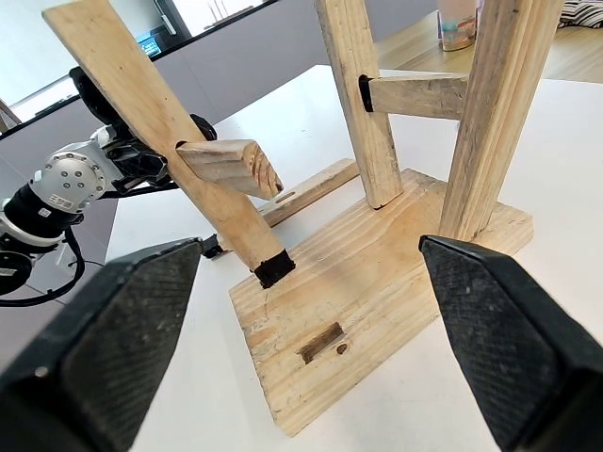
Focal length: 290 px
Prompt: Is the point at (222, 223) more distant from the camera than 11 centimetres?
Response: yes

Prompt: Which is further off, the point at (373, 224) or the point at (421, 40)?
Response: the point at (421, 40)

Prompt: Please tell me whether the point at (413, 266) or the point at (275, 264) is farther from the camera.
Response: the point at (275, 264)

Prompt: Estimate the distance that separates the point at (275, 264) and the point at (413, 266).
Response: about 12.3 centimetres

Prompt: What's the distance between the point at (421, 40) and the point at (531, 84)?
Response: about 79.3 centimetres

